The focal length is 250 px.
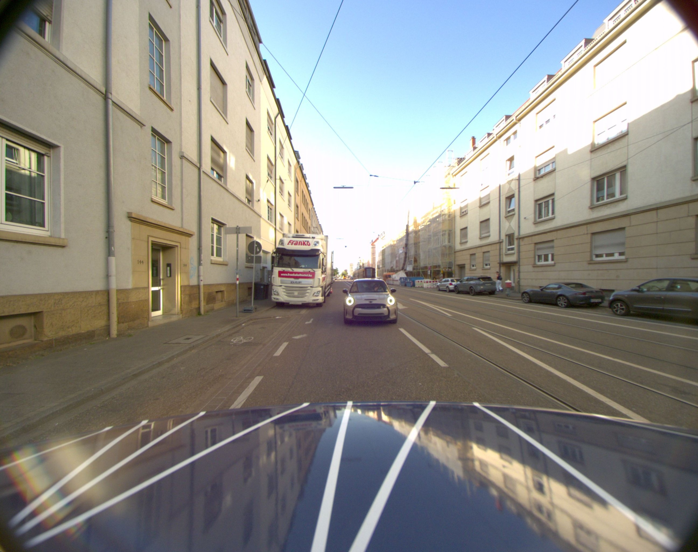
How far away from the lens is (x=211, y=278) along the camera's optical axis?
10.1 metres

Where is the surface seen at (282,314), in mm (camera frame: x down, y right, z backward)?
(1588, -2974, -10769)

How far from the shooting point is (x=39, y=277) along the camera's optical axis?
431 cm

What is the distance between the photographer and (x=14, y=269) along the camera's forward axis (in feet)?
13.0

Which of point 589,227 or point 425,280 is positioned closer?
point 589,227

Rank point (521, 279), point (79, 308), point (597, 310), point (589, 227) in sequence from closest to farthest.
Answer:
point (79, 308) → point (597, 310) → point (589, 227) → point (521, 279)

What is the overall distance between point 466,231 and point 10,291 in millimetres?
31821

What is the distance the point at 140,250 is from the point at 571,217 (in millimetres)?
21869

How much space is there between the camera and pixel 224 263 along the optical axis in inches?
448

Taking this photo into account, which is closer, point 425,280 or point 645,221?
point 645,221

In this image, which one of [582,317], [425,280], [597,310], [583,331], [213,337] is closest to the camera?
[213,337]

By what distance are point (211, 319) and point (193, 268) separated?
1942 millimetres

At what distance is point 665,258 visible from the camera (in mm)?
11080

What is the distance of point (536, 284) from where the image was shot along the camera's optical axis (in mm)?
18396

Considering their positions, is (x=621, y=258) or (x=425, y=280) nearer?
(x=621, y=258)

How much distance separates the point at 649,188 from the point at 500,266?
11097 millimetres

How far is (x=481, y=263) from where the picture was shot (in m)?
25.5

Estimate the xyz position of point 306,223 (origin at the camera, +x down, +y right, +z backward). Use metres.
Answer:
(-8.83, -6.97, -39.07)

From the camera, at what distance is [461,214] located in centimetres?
2971

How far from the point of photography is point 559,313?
11116mm

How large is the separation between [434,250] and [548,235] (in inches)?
634

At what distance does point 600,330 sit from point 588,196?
38.7 feet

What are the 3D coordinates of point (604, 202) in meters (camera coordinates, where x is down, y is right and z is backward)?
(-4.30, 14.36, -13.84)
